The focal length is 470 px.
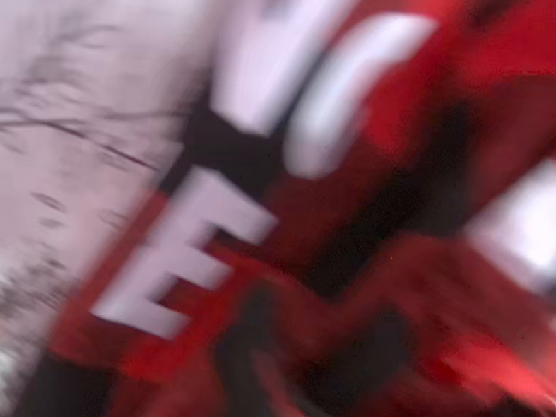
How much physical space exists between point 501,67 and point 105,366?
0.106 m

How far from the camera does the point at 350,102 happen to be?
100 millimetres

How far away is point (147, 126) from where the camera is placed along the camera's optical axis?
9.0 centimetres

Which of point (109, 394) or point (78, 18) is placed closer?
point (78, 18)

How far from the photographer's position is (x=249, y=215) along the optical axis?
0.103 metres

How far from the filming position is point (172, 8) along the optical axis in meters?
0.084

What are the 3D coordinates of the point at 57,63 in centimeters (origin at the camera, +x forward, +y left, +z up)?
(7.6, 3.7, 2.2)

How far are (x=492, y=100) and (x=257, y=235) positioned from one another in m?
0.057

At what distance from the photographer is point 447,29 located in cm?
10.4

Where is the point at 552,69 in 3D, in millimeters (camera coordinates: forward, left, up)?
(113, -56, 26)

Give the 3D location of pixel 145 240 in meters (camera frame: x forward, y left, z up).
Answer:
(0.096, 0.028, -0.006)

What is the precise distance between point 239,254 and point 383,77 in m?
0.045

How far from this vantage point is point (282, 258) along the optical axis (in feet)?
0.364

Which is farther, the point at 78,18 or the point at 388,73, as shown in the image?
the point at 388,73

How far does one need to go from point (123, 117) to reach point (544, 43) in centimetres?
8.9

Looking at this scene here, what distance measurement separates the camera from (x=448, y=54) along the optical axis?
109mm

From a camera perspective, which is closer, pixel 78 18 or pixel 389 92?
pixel 78 18

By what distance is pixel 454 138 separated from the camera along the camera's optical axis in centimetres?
11.3

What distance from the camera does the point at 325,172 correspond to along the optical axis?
106 mm

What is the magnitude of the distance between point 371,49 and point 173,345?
0.071 meters

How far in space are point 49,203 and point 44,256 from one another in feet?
0.035
